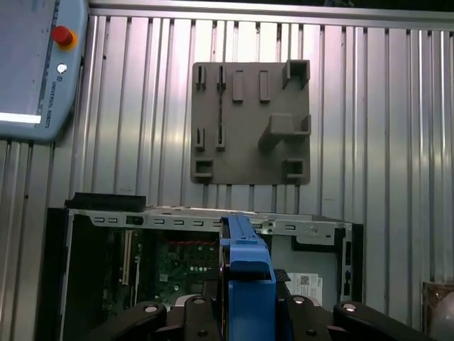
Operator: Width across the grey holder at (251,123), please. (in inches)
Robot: roughly 7.9 inches
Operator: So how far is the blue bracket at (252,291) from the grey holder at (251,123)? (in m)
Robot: roughly 0.395 meters
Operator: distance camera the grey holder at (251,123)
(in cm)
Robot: roughly 49.2 centimeters
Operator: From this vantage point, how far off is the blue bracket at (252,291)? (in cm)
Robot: roughly 12.5 centimeters
